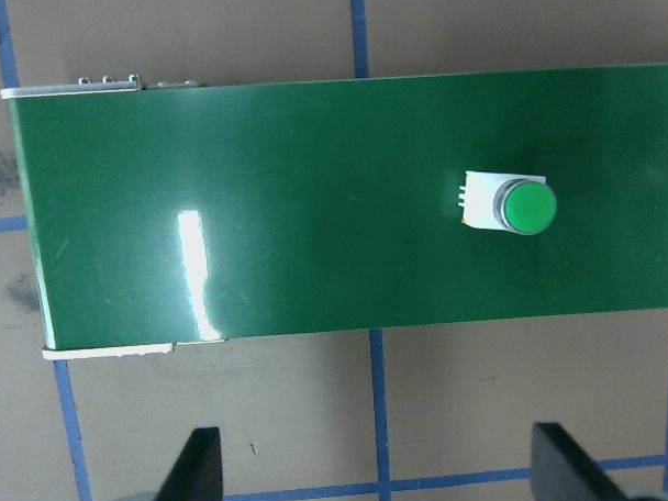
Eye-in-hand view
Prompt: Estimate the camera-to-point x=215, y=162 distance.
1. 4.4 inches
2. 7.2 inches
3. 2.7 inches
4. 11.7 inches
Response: 4.

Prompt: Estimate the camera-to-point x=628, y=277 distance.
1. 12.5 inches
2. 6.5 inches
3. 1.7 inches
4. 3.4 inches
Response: 1.

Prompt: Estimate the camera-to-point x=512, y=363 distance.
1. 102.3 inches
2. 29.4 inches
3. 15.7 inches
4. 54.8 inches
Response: 3.

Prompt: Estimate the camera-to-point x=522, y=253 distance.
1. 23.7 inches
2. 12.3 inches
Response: 2.

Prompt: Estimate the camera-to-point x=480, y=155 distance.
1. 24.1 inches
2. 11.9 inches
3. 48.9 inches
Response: 2.

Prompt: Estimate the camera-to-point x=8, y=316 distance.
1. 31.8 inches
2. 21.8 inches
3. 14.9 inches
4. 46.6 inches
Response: 3.

